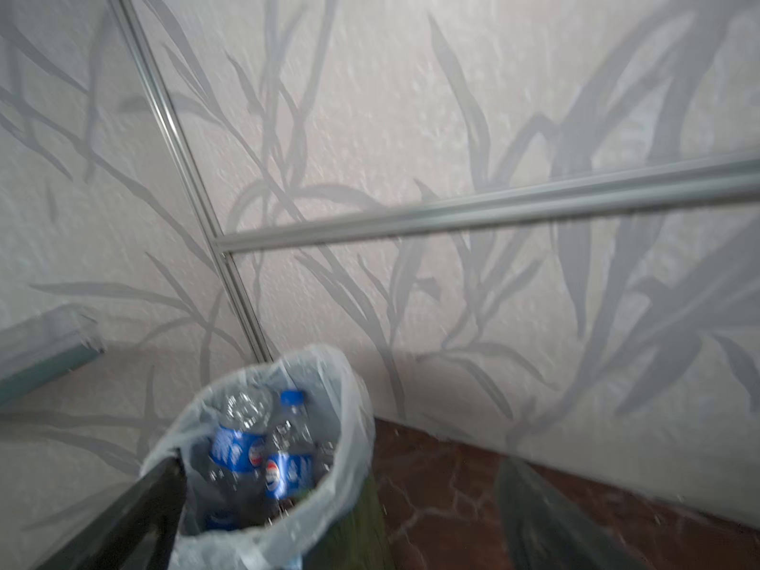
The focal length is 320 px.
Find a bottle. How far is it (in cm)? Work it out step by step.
Location: (288, 466)
Edge pixels: (268, 454), (312, 456)
Apparent size = sqrt((312 - 268)^2 + (456 - 454)^2) = 44 px
True size ≈ 5.3 cm
Distance from the camera = focal length * true size / apparent size = 320 * 5.3 / 44 = 38.5 cm
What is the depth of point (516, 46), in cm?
33.3
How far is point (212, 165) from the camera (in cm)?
68.8
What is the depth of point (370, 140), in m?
0.47
